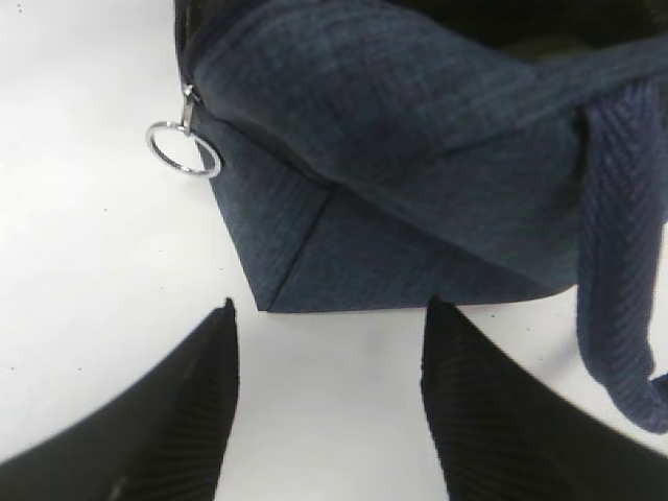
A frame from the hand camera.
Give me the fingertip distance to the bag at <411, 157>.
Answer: Looks like 0.047 meters.
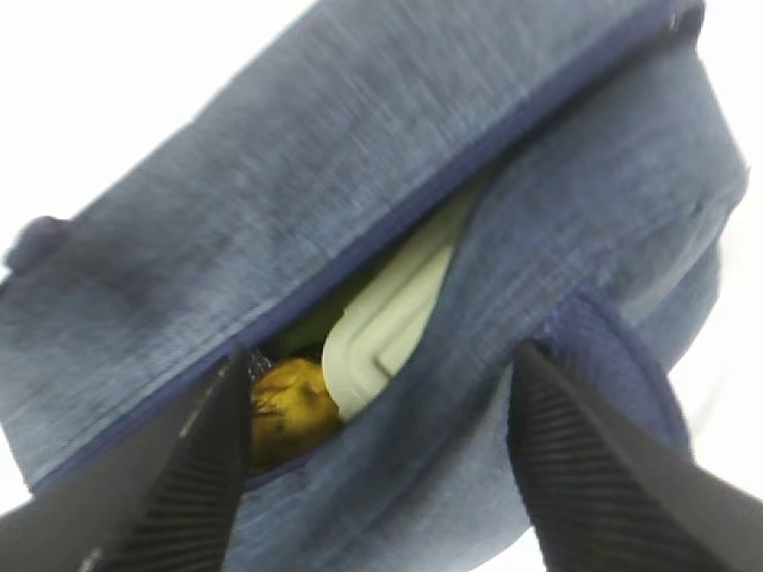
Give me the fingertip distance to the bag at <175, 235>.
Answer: Looks like 0.067 meters.
